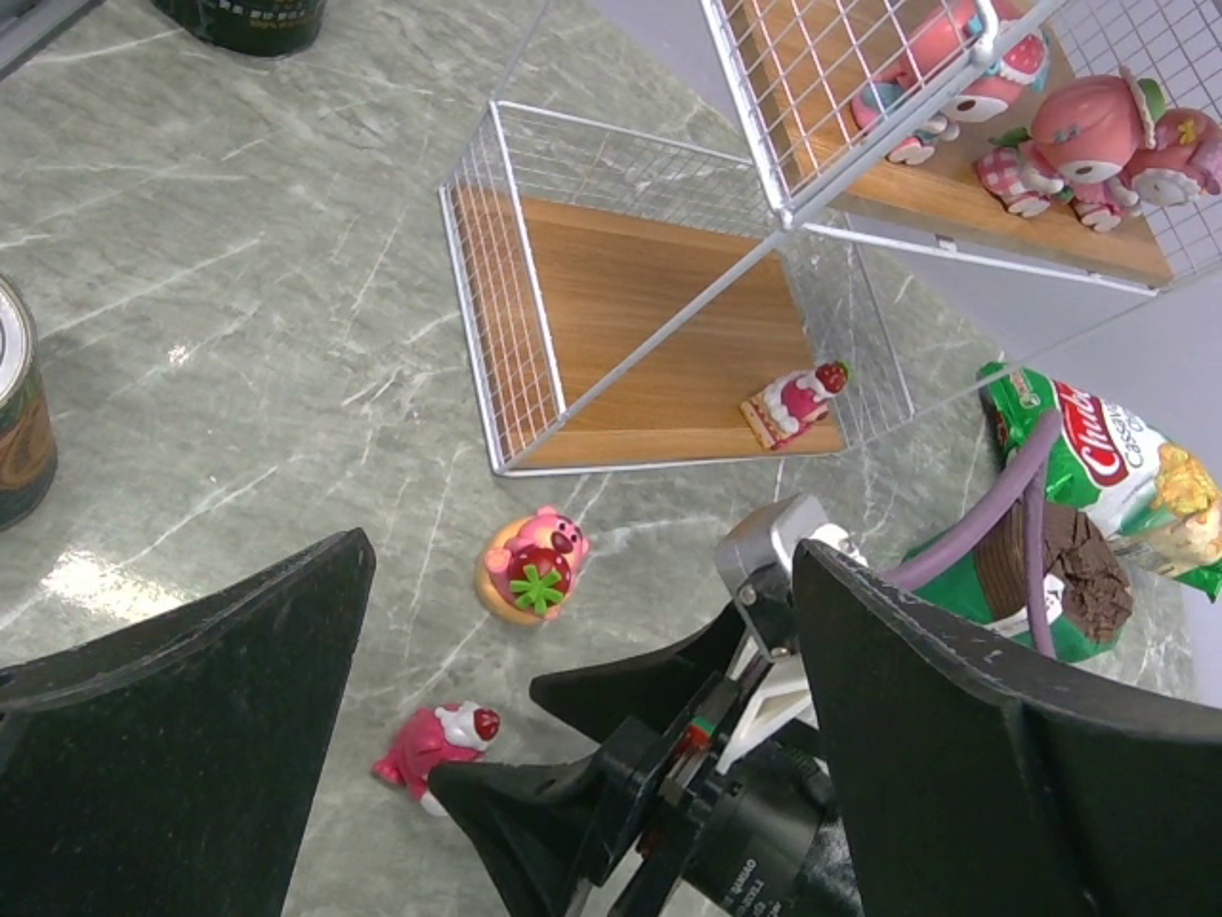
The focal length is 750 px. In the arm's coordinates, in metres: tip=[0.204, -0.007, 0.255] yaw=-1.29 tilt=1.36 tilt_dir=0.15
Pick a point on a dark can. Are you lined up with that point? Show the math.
Dark can: pixel (264, 27)
Going straight down, the gripper lands at: (301, 695)
Gap right in the image ~ -0.095 m
Gap up in the image ~ 0.355 m
Image right, in the arm's axes = (cos(yaw), sin(yaw)) = (cos(-1.29), sin(-1.29)) = (0.277, -0.961)
Image up, in the arm's axes = (-sin(yaw), cos(yaw)) = (0.961, 0.277)
Move = gap right * image right + gap up * image up = -0.095 * (0.277, -0.961) + 0.355 * (0.961, 0.277) = (0.315, 0.190) m
Goal = tip + move = (0.204, -0.007) + (0.315, 0.190) = (0.519, 0.183) m
Length of the move = sqrt(0.315**2 + 0.190**2) = 0.368 m
Lined up (within 0.02 m)? 0.368 >= 0.02, so no
